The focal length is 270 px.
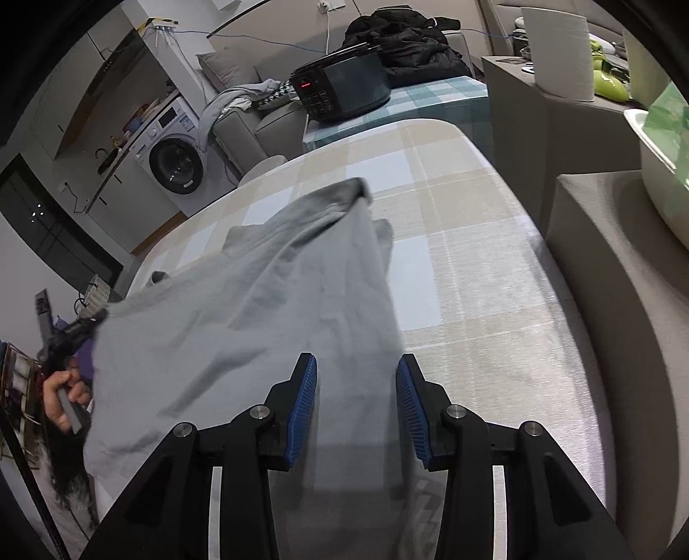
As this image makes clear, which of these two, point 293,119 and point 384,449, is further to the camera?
point 293,119

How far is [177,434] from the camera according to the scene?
0.197 feet

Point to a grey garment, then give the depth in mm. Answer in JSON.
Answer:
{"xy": [275, 327], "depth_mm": 192}

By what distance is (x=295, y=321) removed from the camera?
18.8 centimetres

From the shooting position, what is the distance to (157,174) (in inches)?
56.70

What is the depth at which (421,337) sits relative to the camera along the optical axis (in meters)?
0.16

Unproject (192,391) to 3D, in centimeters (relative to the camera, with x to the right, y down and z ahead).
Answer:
(-14.2, 8.2, 18.8)

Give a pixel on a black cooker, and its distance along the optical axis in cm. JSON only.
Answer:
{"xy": [344, 90], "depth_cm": 58.1}

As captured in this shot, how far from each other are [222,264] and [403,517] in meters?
0.29

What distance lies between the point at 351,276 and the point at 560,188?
0.520 feet

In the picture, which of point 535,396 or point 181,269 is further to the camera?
point 181,269

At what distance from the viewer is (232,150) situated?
124.6 centimetres

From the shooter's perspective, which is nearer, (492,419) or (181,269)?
(492,419)

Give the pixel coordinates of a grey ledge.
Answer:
(624, 301)

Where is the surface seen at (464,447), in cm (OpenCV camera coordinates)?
(3.0, 4.2, 6.0)

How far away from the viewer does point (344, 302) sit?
18.0 centimetres

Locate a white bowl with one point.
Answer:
[663,181]

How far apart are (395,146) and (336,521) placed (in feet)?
1.21

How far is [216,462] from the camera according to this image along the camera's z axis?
6.2cm

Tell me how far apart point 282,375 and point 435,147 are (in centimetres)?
28.3

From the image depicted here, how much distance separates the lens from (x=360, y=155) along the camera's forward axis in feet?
1.01
